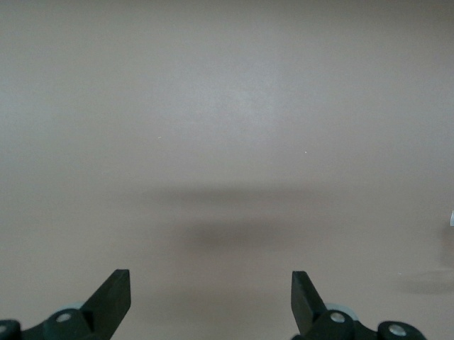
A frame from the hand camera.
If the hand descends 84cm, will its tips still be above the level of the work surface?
no
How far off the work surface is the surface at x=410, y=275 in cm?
0.0cm
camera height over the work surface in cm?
51.2cm
